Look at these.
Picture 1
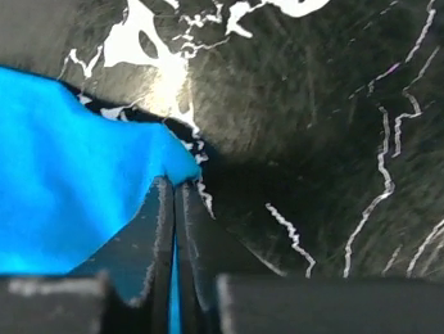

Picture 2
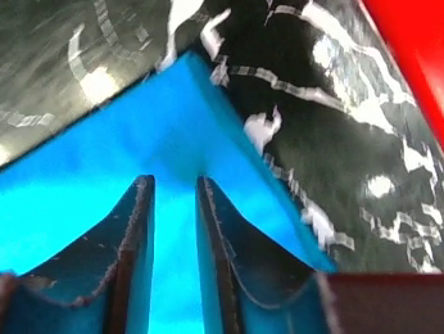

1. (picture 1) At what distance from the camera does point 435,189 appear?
13.7 cm.
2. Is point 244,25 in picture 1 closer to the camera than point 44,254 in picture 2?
Yes.
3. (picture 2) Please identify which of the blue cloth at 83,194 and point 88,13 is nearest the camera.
Point 88,13.
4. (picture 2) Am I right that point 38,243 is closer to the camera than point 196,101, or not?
No.
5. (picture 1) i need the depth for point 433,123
13.3 cm.
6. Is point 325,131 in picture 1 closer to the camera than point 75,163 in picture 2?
Yes.
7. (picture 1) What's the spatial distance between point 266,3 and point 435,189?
6.7 cm.
